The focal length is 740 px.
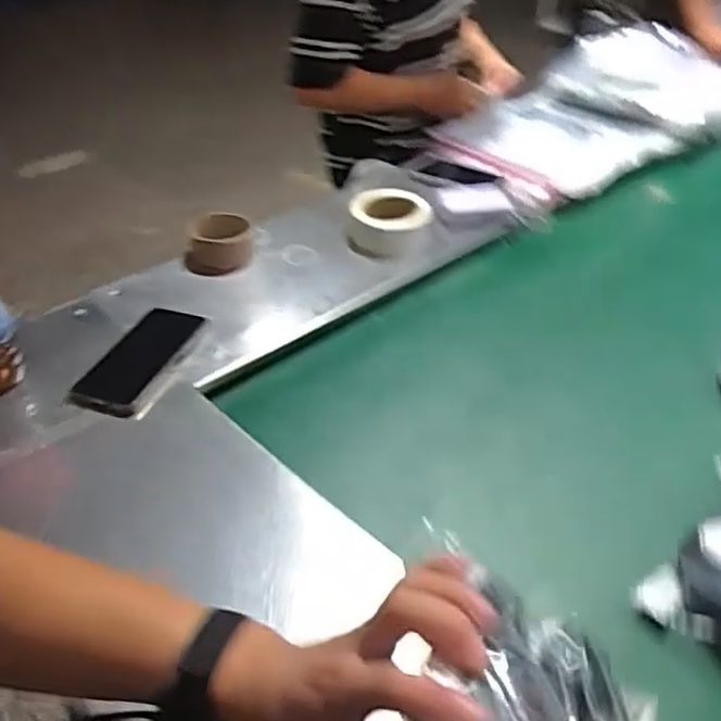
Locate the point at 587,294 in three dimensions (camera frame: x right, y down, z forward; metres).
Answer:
(0.313, -0.090, 1.016)

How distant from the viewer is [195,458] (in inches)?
27.95

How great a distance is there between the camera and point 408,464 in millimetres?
753

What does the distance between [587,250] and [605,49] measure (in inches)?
26.38

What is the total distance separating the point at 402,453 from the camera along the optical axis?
764 mm

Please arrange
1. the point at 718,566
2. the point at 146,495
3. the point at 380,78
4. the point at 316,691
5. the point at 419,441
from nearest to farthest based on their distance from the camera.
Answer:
the point at 316,691 < the point at 718,566 < the point at 146,495 < the point at 419,441 < the point at 380,78

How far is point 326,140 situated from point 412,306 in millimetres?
741

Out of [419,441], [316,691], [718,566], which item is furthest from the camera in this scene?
[419,441]

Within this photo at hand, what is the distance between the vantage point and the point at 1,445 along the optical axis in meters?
0.72

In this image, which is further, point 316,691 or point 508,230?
point 508,230

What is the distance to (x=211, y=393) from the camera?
80.1 cm

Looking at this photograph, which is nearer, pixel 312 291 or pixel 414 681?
pixel 414 681

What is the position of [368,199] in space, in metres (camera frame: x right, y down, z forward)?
(0.012, -0.235, 1.075)

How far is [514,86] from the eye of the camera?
146.1 cm

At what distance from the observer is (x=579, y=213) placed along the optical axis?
3.806ft

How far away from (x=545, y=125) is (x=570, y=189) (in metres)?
0.23

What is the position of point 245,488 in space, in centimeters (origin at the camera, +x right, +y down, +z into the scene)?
(-10.5, 11.7, 67.6)

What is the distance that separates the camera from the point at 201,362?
0.82m

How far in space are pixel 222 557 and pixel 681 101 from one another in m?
1.22

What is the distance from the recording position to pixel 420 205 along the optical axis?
1041 millimetres

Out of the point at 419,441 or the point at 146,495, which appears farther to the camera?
the point at 419,441

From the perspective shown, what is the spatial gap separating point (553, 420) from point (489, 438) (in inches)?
3.14

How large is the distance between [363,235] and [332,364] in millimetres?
238
